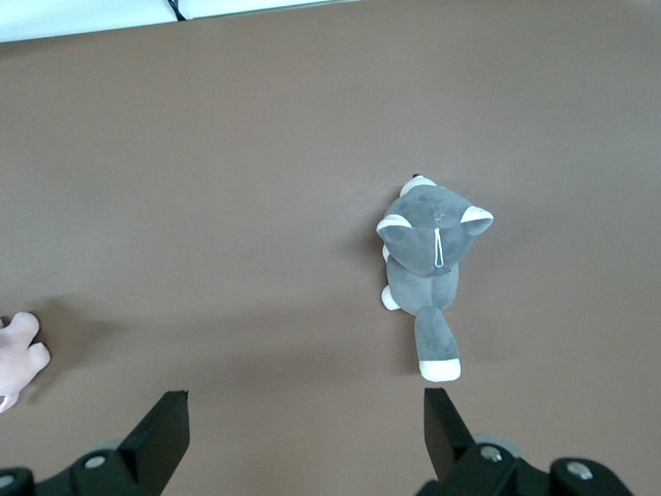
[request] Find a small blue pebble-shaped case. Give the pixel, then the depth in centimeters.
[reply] not found
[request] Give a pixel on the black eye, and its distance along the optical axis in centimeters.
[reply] not found
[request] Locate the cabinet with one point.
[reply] no cabinet visible
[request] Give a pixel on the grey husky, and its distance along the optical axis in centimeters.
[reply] (426,269), 50.2cm
